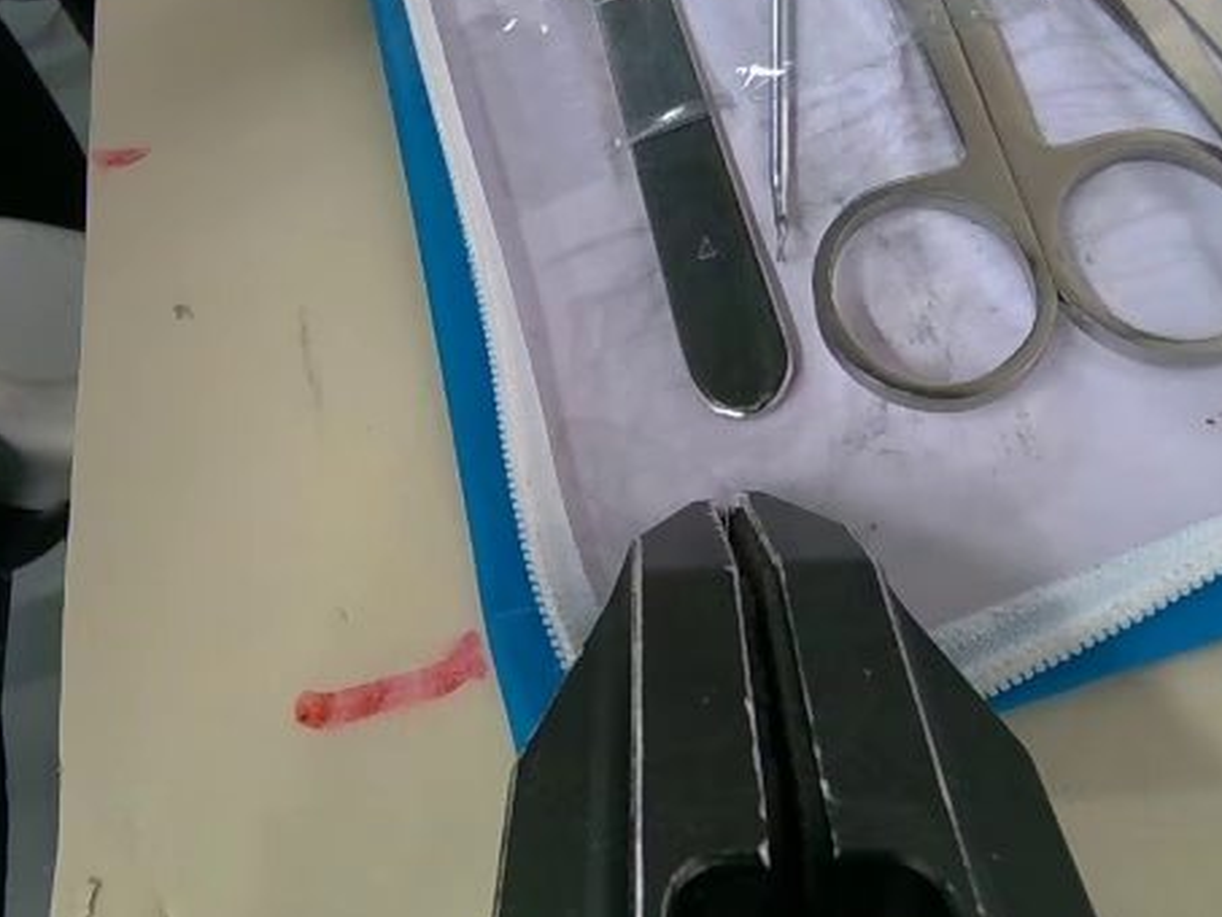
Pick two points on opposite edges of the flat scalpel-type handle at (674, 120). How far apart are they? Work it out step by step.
Actual size ≈ 1.0 cm
Edges: (626, 133), (709, 111)
Apparent size = √((709 − 626)² + (133 − 111)²) = 86 px
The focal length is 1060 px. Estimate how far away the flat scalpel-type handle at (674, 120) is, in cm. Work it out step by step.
Depth = focal length × actual size / apparent size = 1060 × 1.0 / 86 = 12.3 cm
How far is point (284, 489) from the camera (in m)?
0.124
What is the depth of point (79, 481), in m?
0.132
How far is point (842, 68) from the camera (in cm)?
12.7
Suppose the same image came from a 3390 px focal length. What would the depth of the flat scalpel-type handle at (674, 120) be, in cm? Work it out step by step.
Depth = focal length × actual size / apparent size = 3390 × 1.0 / 86 = 39.4 cm
